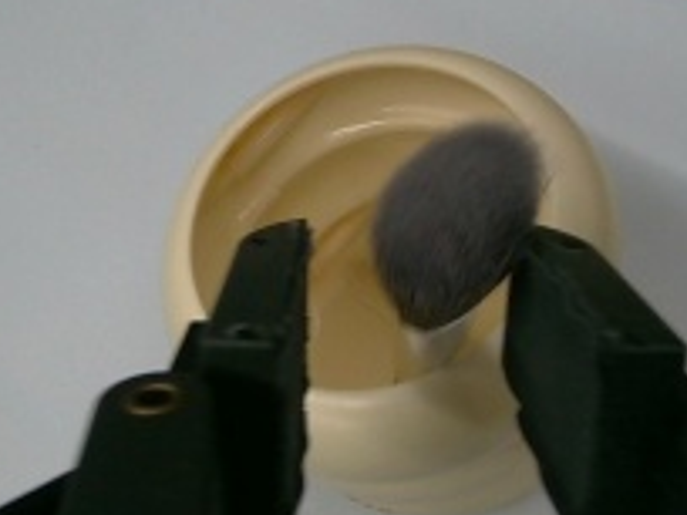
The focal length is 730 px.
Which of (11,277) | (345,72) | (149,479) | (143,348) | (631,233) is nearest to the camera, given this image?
(149,479)

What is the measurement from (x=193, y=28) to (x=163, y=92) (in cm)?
3.7

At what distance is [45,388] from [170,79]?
0.14m

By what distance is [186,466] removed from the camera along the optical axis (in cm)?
6.2

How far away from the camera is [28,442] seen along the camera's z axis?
0.883ft

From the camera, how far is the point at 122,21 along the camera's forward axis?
35.4 cm

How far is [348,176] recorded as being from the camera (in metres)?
0.21

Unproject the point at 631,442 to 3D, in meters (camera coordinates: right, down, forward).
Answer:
(0.029, 0.019, 0.074)

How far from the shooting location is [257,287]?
0.09 m

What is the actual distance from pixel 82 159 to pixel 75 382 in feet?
0.34

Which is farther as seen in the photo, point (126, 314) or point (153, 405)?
point (126, 314)

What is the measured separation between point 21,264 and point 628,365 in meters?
0.28

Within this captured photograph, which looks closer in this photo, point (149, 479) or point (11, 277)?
point (149, 479)

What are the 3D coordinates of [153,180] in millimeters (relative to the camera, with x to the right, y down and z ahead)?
(-80, -33, 304)

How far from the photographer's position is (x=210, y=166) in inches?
6.74

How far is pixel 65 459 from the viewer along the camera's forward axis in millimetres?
262

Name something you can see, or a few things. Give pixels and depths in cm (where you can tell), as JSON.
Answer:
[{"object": "cream ribbed holder", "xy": [422, 445], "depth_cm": 14.0}, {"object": "grey makeup brush", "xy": [456, 223]}]

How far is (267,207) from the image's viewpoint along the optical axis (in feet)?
0.64
